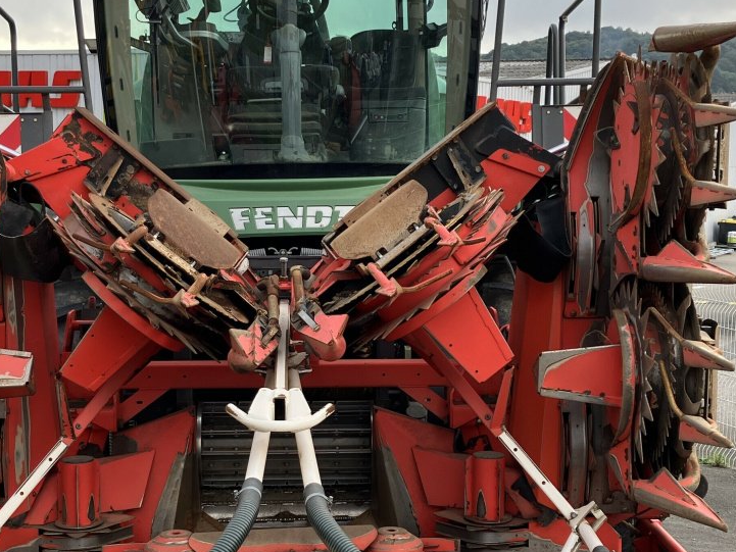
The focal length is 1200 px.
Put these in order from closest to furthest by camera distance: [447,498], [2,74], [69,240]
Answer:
[69,240], [447,498], [2,74]

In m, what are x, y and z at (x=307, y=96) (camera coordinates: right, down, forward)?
(-0.25, -0.75, 5.03)

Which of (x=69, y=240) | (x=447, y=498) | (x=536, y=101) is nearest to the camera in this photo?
(x=69, y=240)

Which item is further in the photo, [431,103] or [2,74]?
[2,74]

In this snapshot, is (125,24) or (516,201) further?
(125,24)

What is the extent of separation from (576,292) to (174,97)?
1.95 metres

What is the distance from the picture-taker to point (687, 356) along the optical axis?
3896mm

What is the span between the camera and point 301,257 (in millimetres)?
4358

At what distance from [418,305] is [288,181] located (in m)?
1.28

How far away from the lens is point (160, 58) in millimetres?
5120

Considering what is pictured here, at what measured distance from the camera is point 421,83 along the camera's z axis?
16.9ft

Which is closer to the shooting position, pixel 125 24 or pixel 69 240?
pixel 69 240

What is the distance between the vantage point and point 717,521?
12.7ft

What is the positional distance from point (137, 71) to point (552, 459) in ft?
7.86

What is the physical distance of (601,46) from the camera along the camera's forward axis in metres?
5.72

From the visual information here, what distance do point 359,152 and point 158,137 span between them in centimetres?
87

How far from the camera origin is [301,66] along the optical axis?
197 inches

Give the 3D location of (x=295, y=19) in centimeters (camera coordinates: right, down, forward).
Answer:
(-30, -105, 499)

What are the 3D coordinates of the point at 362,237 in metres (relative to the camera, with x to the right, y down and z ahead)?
(-0.02, -0.12, 3.65)

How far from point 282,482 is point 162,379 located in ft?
2.16

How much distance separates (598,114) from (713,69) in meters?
0.45

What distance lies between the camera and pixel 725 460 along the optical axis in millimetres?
9353

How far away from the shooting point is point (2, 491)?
4126 mm
